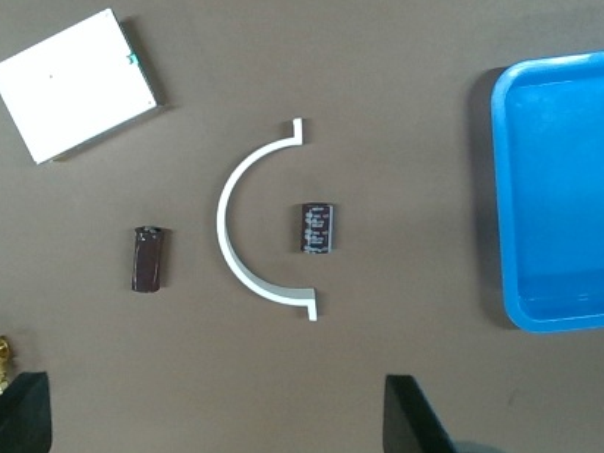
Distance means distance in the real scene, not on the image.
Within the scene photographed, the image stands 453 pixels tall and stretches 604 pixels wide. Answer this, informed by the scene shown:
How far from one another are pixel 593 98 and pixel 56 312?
582 millimetres

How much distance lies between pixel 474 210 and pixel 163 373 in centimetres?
36.2

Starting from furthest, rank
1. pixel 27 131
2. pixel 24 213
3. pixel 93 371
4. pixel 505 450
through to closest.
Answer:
pixel 505 450 > pixel 93 371 > pixel 24 213 > pixel 27 131

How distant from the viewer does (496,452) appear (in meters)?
0.636

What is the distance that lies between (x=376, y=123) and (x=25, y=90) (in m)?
0.336

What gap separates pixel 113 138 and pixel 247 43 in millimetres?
163

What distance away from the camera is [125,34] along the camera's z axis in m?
0.534

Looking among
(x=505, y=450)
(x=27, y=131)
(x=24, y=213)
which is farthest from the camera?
(x=505, y=450)

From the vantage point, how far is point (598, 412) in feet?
2.078

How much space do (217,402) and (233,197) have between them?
0.726 feet

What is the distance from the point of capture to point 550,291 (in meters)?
0.603

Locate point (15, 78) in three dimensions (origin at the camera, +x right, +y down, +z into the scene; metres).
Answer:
(-0.266, -0.137, 0.498)

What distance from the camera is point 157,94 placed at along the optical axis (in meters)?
0.546

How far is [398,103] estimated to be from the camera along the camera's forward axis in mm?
561

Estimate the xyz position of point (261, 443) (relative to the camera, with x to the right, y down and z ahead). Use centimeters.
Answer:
(-4.4, 23.2, 62.1)

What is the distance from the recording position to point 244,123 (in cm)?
55.6

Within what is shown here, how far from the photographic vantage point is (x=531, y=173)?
57.9cm

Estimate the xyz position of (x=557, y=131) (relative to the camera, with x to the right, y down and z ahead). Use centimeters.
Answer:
(24.9, -9.4, 57.2)

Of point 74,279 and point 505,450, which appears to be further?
point 505,450

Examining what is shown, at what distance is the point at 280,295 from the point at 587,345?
323 millimetres

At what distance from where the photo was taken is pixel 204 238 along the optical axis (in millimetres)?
576

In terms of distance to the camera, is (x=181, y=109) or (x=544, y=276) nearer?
(x=181, y=109)
